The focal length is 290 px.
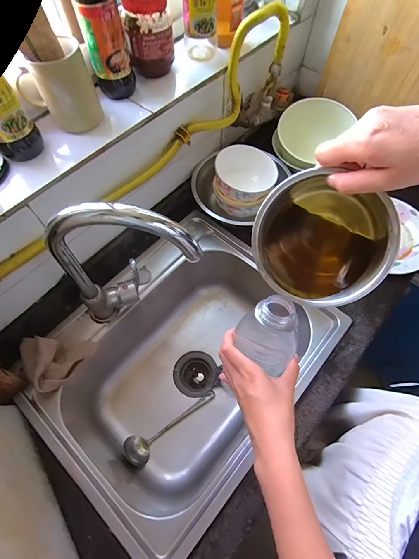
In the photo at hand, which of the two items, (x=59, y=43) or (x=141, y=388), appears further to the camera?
(x=141, y=388)

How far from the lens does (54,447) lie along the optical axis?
0.491 metres

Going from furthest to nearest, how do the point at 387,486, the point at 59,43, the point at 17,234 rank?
1. the point at 17,234
2. the point at 59,43
3. the point at 387,486

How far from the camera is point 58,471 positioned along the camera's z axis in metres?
0.479

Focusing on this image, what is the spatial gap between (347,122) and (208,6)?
1.340 feet

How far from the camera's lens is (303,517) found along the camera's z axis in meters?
0.273

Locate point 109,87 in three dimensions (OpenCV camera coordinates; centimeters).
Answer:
(-17.2, -33.1, 50.3)

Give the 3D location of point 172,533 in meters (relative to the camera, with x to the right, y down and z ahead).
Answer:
(-0.057, 0.390, 0.447)

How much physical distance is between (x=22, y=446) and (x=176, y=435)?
304 mm

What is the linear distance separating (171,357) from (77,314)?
0.268 m

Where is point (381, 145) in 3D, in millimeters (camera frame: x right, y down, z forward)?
(129, -101, 219)

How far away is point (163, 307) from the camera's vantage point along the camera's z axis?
0.796 meters

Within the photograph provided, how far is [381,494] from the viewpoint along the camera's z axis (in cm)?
32.2

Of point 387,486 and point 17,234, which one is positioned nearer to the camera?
point 387,486

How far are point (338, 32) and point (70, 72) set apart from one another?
638mm

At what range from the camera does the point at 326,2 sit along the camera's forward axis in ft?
2.198

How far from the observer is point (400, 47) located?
61.3 cm

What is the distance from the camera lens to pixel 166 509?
500mm

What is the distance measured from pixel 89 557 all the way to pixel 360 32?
1106mm

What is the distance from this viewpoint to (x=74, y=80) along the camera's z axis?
1.345 feet

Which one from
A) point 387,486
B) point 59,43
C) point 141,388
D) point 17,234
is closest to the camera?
point 387,486

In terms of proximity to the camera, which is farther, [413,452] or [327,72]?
[327,72]

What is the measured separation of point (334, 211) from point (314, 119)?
0.517 metres
